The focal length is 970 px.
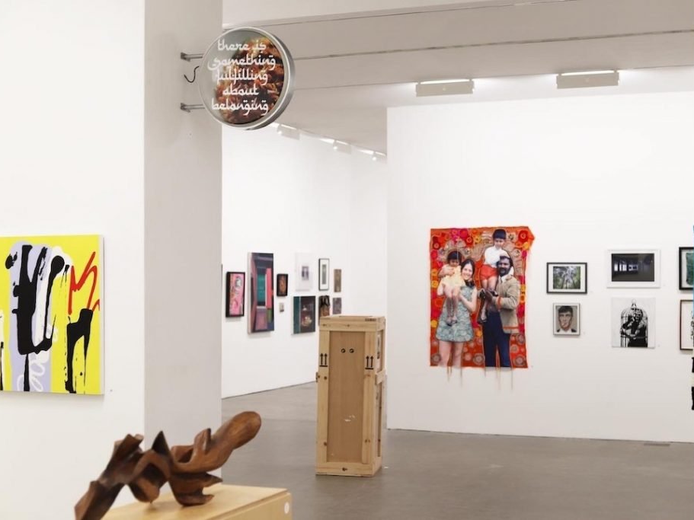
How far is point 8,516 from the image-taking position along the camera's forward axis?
5760 mm

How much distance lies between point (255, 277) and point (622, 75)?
7.26m

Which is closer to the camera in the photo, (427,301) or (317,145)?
(427,301)

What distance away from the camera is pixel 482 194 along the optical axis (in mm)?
12155

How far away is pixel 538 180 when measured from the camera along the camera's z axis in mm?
11968

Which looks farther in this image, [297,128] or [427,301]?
[297,128]

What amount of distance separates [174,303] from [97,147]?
1.02 meters

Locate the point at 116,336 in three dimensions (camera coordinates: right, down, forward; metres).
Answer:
(-1.32, 0.44, 5.56)

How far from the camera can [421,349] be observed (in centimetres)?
1231

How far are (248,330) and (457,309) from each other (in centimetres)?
473

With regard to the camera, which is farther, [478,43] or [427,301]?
[427,301]

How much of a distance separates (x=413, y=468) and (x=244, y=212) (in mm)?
7082

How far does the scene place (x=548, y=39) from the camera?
30.3ft

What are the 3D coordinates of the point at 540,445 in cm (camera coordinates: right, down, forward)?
(225, 215, 1127)

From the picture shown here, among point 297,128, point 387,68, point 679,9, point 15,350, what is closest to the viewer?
point 15,350

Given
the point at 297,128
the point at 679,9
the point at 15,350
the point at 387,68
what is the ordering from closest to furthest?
the point at 15,350, the point at 679,9, the point at 387,68, the point at 297,128

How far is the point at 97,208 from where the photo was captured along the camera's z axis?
5.63 metres

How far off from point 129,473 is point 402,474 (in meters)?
6.75

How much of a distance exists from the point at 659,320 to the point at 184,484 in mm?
9419

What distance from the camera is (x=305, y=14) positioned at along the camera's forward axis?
26.5 ft

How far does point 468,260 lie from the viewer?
39.8 feet

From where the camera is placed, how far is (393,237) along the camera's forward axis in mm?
12502

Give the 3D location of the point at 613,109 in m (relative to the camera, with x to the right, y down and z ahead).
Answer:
(3.24, -1.83, 11.77)
